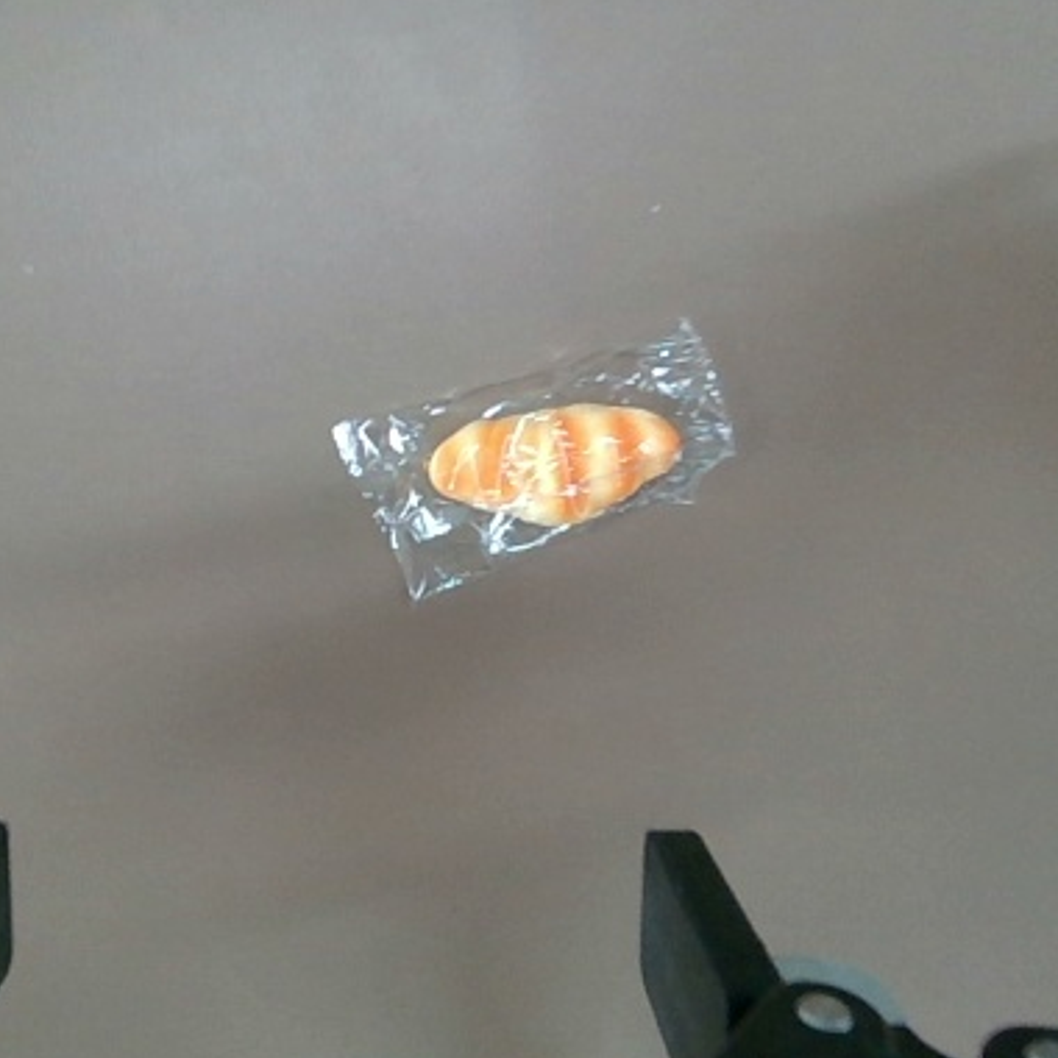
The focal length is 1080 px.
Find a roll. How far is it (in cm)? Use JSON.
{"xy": [544, 466], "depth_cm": 58.1}
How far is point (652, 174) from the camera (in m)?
0.570
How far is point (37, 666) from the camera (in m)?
0.592
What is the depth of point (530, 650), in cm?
60.8
